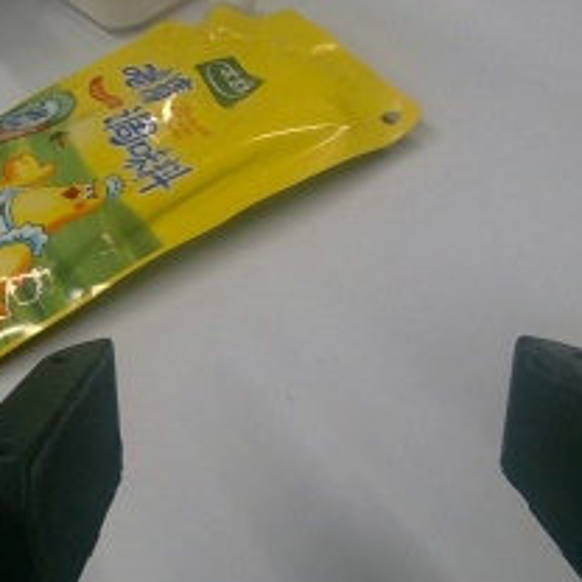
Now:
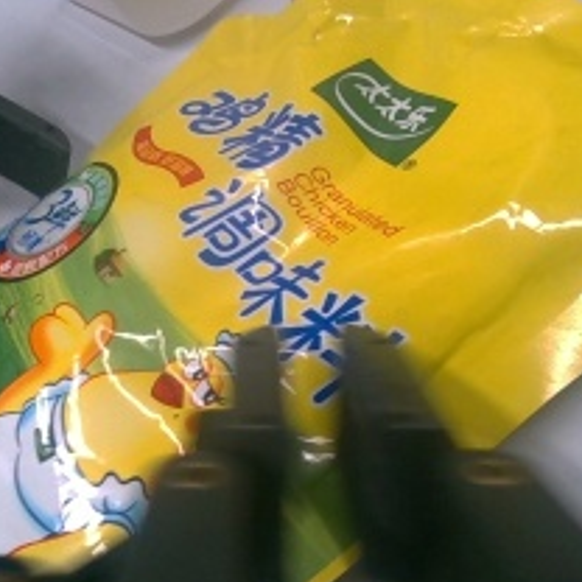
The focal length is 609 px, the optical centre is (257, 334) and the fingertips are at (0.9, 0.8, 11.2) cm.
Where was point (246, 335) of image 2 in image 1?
[122, 177]
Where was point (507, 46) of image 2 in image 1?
[298, 57]
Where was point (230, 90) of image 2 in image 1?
[154, 64]
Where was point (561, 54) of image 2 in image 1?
[317, 65]
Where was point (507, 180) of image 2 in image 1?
[271, 118]
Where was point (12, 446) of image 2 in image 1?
out of view
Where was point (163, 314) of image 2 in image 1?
[82, 164]
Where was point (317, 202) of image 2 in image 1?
[179, 121]
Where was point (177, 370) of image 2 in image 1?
[79, 186]
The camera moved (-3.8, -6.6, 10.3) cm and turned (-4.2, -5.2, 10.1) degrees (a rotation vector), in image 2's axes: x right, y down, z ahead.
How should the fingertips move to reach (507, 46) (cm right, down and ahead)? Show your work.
In image 1: (298, 57)
Lens distortion: small
With the camera's turn undone = (298, 57) rotated by (4.2, 5.2, -10.1) degrees = (301, -9)
Parallax in x = 301 - 507 = -206 px
Pixels from centre = 301 - 257 = 44 px
Depth = (focal length * move right - pixels from centre * move ahead) / parallax = (609 * (-3.8) - 44 * 10.3) / (-206) = (-2314.2 - 453.2) / (-206) = -2767.4 / (-206) = 13.4 cm
Right of the camera = (x - centre x) * depth / focal length = (507 - 257) * 13.4 / 609 = 5.5 cm
Down from the camera = (y - centre y) * depth / focal length = (46 - 334) * 13.4 / 609 = -6.3 cm
Offset = (right, down, depth) - fingertips = (5.5, -6.3, 13.4) - (0.9, 0.8, 11.2) = (4.6, -7.1, 2.2) cm
Is that point where the fingertips would close? no
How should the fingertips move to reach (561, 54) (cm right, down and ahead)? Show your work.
In image 1: (317, 65)
Lens distortion: small
With the camera's turn undone = (317, 65) rotated by (4.2, 5.2, -10.1) degrees = (322, -5)
Parallax in x = 322 - 561 = -239 px
Pixels from centre = 322 - 257 = 65 px
Depth = (focal length * move right - pixels from centre * move ahead) / parallax = (609 * (-3.8) - 65 * 10.3) / (-239) = (-2314.2 - 669.5) / (-239) = -2983.7 / (-239) = 12.5 cm
Right of the camera = (x - centre x) * depth / focal length = (561 - 257) * 12.5 / 609 = 6.2 cm
Down from the camera = (y - centre y) * depth / focal length = (54 - 334) * 12.5 / 609 = -5.7 cm
Offset = (right, down, depth) - fingertips = (6.2, -5.7, 12.5) - (0.9, 0.8, 11.2) = (5.3, -6.5, 1.3) cm
Is that point where the fingertips would close? no
